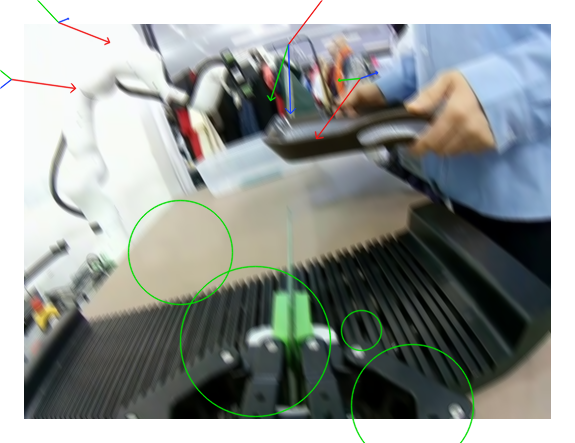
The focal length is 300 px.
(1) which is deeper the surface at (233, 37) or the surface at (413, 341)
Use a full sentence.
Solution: Of the surface at (233, 37) and the surface at (413, 341), the more remote from the camera is the surface at (233, 37).
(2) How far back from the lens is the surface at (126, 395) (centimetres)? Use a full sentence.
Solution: In this image, the depth of the surface at (126, 395) is roughly 18.7 cm.
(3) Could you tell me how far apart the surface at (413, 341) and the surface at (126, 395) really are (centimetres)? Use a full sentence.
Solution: The distance separating the surface at (413, 341) and the surface at (126, 395) is roughly 22.0 cm.
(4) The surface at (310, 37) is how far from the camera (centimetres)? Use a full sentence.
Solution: The depth of the surface at (310, 37) is 581.6 cm.
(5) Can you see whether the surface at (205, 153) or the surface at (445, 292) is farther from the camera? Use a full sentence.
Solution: Comparing how far the surface at (205, 153) and the surface at (445, 292) are from the camera, the farther is the surface at (205, 153).
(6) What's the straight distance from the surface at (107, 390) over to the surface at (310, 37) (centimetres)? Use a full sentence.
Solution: The actual distance between the surface at (107, 390) and the surface at (310, 37) is close to 724.8 cm.
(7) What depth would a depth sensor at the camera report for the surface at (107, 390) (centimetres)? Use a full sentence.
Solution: The estimated depth of the surface at (107, 390) from the camera is 19.5 cm.
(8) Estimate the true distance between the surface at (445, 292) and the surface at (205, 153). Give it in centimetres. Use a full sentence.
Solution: As the crow flies, the surface at (445, 292) to the surface at (205, 153) is 198.3 cm.
